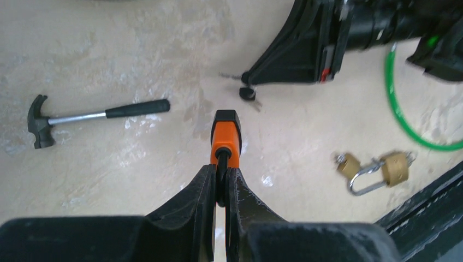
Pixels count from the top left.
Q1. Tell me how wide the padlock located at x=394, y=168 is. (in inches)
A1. 2.0 inches

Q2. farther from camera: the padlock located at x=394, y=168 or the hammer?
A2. The padlock

